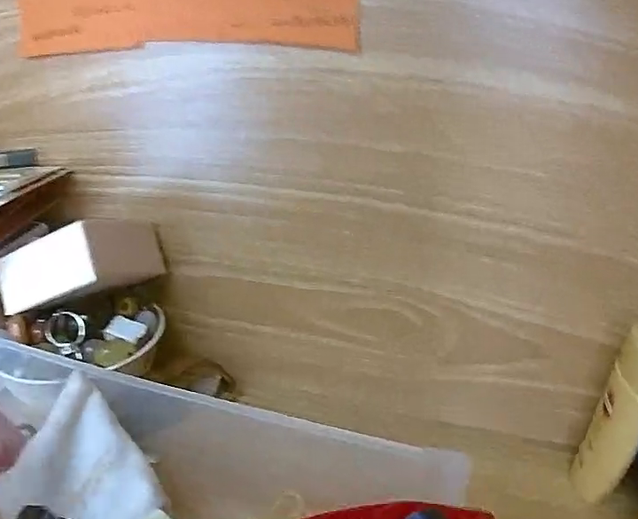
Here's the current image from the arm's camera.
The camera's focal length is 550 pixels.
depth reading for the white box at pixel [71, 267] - 0.258 m
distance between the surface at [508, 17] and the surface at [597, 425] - 0.212 m
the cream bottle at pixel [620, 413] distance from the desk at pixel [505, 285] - 0.092 m
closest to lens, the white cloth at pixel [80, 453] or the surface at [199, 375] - The white cloth at pixel [80, 453]
